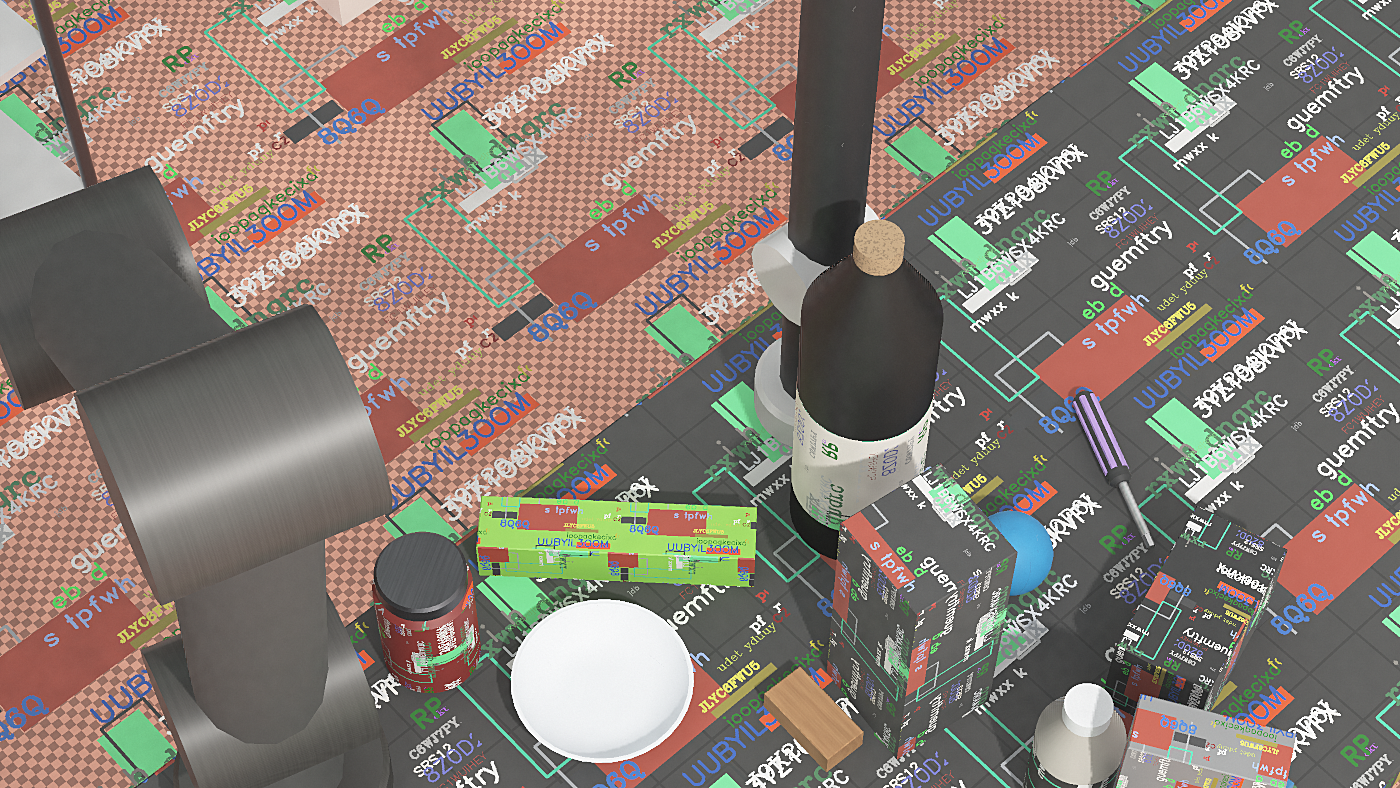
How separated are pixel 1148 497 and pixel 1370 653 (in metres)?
0.183

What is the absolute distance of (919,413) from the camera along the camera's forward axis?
1.826 metres

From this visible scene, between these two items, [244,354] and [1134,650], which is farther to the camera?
[1134,650]

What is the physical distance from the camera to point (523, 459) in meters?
3.079

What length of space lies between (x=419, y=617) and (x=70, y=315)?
40.7 cm

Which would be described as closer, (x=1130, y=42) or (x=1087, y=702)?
(x=1087, y=702)

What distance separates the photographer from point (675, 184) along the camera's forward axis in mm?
3279

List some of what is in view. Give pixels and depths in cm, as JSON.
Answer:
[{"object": "block", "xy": [813, 719], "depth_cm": 187.0}, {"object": "bottle", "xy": [862, 383], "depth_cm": 177.1}]

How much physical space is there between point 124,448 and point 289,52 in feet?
7.112

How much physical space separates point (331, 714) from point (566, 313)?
1497 mm

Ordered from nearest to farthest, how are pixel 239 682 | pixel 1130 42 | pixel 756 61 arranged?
pixel 239 682 → pixel 1130 42 → pixel 756 61

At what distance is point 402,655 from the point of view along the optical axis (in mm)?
1857

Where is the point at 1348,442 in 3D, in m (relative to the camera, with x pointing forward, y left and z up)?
(2.011, -0.451, -0.034)

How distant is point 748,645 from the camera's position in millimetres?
1922

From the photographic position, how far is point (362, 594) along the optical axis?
2989mm

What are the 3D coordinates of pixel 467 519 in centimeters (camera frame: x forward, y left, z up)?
(303.9, 24.4, -13.2)

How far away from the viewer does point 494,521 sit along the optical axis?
6.326ft

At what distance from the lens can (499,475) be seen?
120.80 inches
